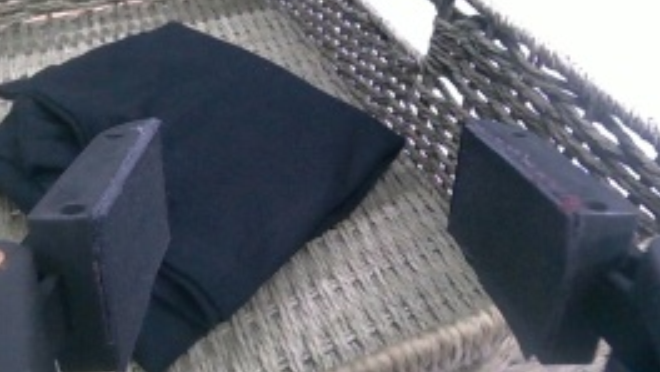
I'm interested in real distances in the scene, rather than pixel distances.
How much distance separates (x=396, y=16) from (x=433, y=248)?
0.237m

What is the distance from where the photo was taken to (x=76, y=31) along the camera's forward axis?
385 mm

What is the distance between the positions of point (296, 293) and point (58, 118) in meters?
0.142

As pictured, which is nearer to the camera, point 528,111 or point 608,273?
point 608,273

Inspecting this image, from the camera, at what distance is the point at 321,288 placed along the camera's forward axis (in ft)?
0.839

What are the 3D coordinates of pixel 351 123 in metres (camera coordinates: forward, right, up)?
(0.288, 0.010, 0.033)

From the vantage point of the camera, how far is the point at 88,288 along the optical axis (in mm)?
74

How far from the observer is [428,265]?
0.271 metres

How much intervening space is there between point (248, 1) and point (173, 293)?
287 mm

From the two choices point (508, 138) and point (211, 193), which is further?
point (211, 193)

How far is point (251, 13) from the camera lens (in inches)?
16.54

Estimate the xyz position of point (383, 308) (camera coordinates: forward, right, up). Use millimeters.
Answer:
(252, 24, -57)

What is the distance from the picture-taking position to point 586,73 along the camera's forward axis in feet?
0.633

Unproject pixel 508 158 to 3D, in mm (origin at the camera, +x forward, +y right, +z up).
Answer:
(96, 30, 5)

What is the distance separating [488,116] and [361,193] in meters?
0.074

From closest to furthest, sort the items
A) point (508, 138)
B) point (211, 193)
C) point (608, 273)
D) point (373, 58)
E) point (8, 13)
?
point (608, 273) → point (508, 138) → point (211, 193) → point (373, 58) → point (8, 13)

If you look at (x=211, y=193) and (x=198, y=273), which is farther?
(x=211, y=193)

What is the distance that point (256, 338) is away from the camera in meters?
0.235

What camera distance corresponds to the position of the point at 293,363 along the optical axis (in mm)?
229

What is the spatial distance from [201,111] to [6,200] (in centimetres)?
11.4

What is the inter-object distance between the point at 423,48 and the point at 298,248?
4.70 inches

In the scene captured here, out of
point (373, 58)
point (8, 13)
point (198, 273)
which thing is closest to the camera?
point (198, 273)

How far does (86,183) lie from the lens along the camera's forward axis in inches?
3.16
